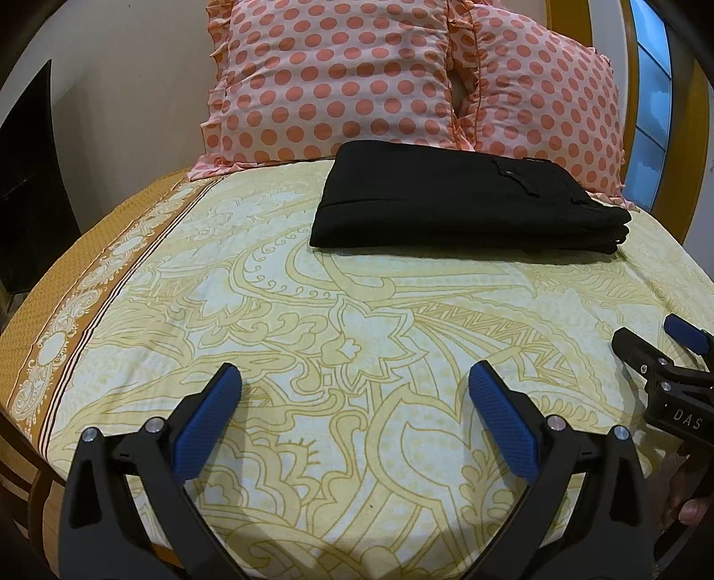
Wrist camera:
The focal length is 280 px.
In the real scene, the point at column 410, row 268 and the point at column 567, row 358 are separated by 4.5 inches, point to point.
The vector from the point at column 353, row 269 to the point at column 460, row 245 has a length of 3.2 inches.
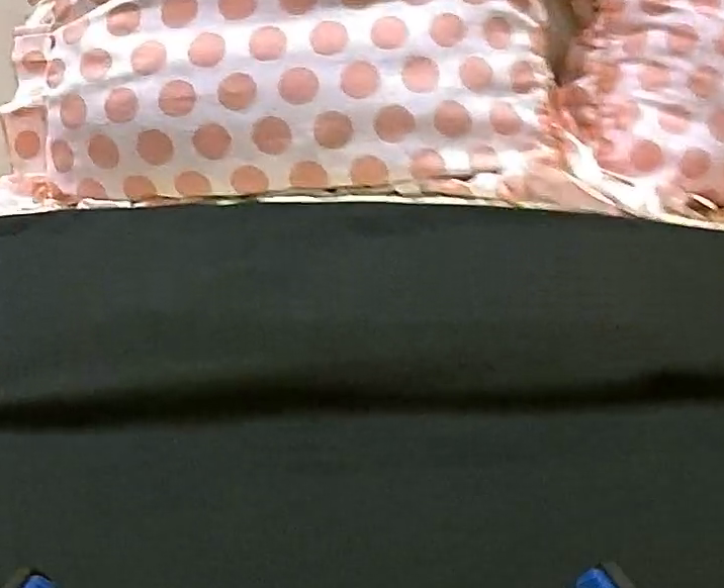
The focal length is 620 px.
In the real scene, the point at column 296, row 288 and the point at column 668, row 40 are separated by 15.6 inches, point to point.
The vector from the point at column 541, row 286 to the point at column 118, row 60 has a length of 13.9 inches.
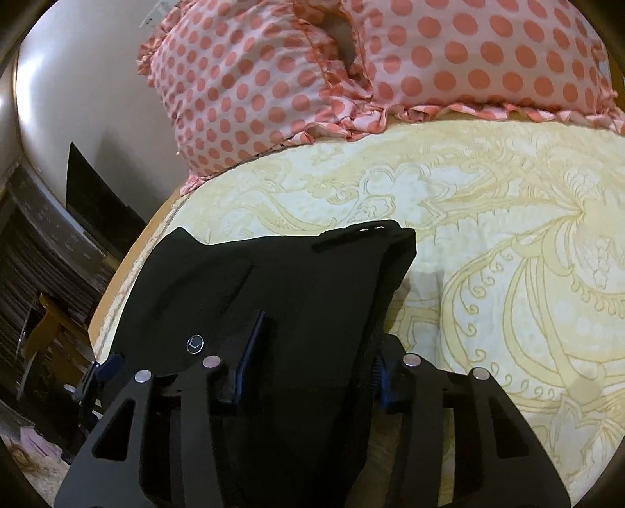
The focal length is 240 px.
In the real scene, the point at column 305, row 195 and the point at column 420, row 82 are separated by 8.1 inches, point to point.
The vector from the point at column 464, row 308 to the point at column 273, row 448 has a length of 4.3 inches.
